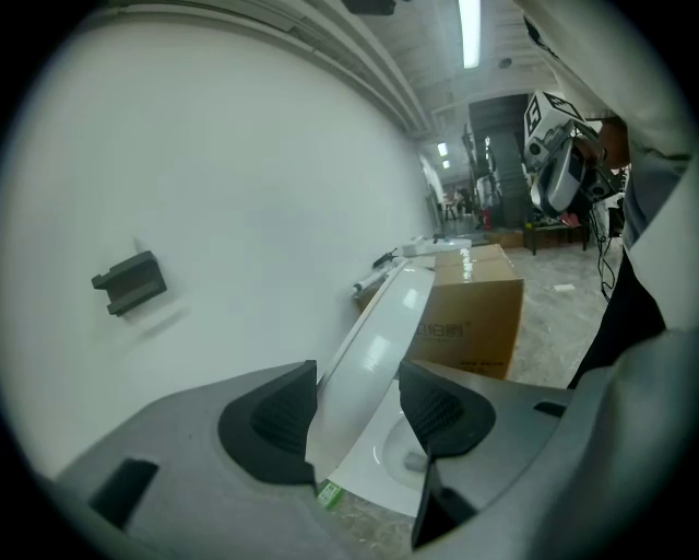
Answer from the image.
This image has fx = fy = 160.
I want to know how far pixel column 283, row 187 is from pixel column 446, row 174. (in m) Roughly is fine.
About 4.57 meters
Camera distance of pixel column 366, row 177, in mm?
About 1173 millimeters
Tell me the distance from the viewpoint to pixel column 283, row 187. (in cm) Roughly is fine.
About 61 centimeters
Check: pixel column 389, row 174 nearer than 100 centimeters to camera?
No
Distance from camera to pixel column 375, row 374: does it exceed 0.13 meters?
No
